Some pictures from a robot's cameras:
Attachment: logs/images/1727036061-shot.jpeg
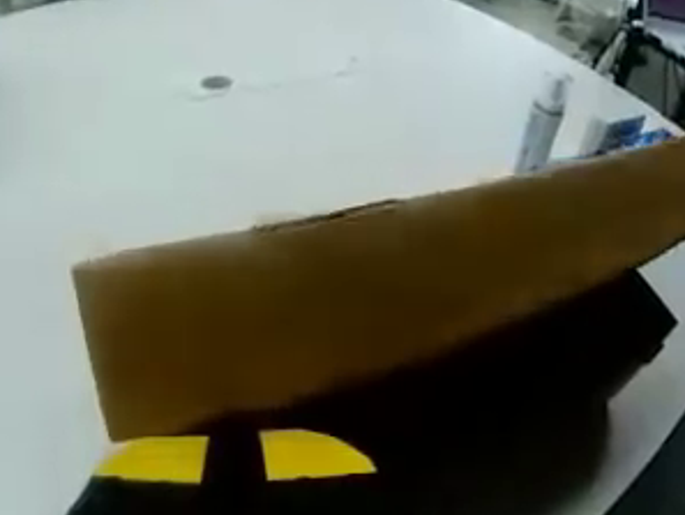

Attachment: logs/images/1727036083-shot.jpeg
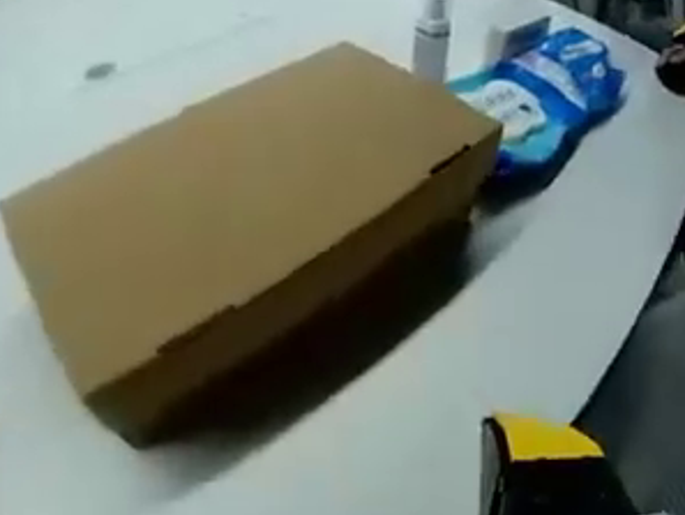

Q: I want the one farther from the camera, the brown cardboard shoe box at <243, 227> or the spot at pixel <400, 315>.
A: the spot at pixel <400, 315>
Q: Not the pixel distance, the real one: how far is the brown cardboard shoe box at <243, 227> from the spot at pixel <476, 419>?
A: about 17.9 cm
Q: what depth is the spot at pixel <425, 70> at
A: about 44.6 cm
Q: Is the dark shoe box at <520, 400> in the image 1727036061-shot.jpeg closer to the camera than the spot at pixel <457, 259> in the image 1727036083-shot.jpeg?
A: yes
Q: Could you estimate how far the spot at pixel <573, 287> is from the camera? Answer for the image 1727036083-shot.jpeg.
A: about 34.2 cm
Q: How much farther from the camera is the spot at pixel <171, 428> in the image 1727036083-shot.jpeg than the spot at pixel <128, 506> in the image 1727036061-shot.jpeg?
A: 19.1 cm
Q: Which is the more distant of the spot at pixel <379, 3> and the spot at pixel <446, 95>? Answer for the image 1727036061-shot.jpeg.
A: the spot at pixel <379, 3>
